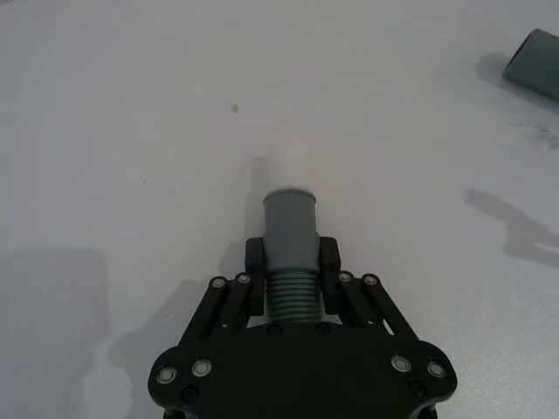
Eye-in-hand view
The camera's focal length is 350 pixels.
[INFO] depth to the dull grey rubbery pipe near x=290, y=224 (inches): 6.4
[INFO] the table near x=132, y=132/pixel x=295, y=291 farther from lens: table near x=132, y=132
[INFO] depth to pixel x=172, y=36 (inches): 8.9
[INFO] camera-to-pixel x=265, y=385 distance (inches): 3.7
